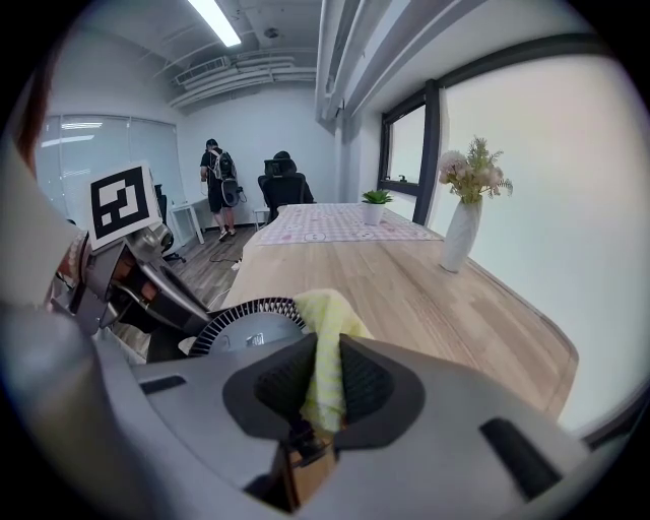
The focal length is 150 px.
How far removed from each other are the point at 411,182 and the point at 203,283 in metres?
2.520

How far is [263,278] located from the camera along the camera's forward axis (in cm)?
33.5

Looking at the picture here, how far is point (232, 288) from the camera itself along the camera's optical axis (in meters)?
0.300

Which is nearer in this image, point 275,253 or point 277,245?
point 275,253

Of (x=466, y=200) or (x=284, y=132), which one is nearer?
(x=466, y=200)

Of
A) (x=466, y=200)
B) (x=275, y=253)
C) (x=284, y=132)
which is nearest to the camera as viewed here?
(x=466, y=200)

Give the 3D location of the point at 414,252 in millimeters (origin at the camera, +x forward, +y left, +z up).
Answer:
(445, -271, 24)

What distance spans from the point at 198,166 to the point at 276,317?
394.3cm

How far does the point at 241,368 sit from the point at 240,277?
33.2cm

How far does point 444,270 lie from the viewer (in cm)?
35.7

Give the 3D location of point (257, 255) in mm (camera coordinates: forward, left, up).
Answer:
(433, 210, 14)

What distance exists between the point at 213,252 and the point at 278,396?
2.797 m

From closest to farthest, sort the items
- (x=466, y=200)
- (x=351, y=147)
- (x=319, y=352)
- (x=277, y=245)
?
(x=319, y=352) → (x=466, y=200) → (x=277, y=245) → (x=351, y=147)

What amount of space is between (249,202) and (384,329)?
3.417 metres

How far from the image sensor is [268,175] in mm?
1435

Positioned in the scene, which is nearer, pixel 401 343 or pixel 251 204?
pixel 401 343

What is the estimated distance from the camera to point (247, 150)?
237.9 cm

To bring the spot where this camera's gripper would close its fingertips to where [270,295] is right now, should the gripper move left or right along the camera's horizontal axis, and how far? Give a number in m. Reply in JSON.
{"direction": "left", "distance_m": 0.106}

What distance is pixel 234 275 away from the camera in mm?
1638

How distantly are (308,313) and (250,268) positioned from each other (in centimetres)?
31.5

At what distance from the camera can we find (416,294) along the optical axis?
28.6 centimetres

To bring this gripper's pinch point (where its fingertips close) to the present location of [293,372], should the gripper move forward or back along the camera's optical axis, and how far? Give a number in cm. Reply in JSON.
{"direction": "back", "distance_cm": 3.2}

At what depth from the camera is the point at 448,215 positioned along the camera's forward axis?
928 mm

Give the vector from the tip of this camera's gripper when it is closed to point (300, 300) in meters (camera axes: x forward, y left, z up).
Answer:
(0.019, 0.017, 0.019)

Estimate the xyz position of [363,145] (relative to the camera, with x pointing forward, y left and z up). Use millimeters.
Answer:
(1686, -447, 1472)

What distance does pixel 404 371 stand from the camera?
0.054 m

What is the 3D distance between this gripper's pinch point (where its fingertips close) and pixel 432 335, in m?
0.204
